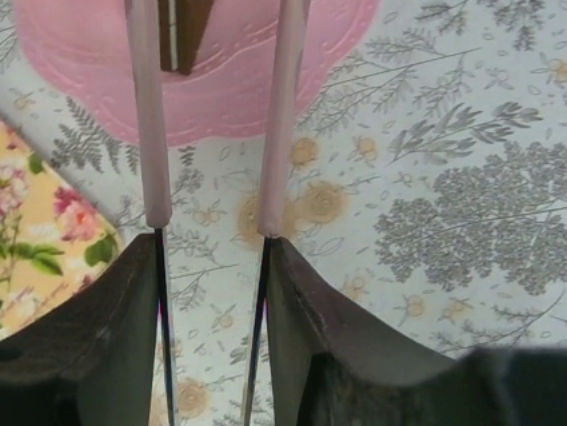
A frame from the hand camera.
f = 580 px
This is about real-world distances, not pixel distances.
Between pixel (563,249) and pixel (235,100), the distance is 25cm.
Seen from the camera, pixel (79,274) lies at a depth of 41cm.
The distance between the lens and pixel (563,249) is 43cm.
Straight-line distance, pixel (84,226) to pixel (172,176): 7cm.
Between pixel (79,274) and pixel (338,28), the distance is 25cm.
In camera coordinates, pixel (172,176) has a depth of 41cm.
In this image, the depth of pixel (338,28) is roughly 39cm.
